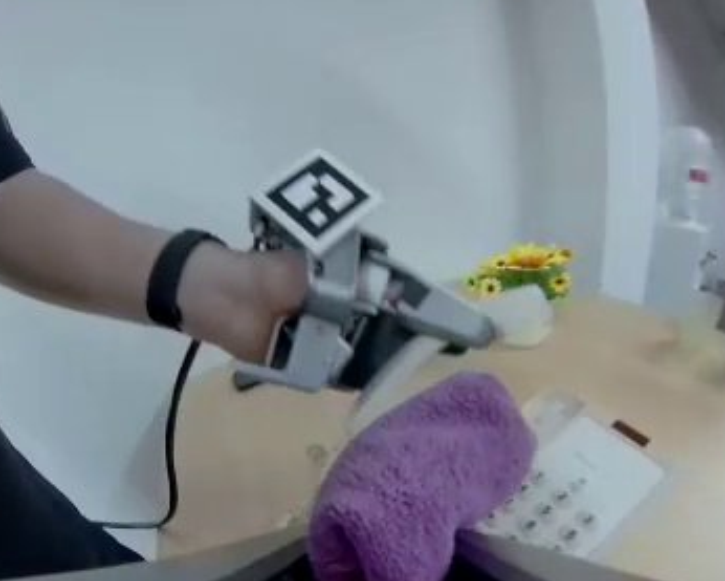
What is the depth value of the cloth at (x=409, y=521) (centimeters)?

6.5 centimeters

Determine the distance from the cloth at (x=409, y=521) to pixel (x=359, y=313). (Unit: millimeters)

160 millimeters

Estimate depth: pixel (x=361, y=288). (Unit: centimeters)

21.1 centimeters

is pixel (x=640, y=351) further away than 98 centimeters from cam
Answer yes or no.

no

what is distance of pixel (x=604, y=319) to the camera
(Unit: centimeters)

57.0 centimeters

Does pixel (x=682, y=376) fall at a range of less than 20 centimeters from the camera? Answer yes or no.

no

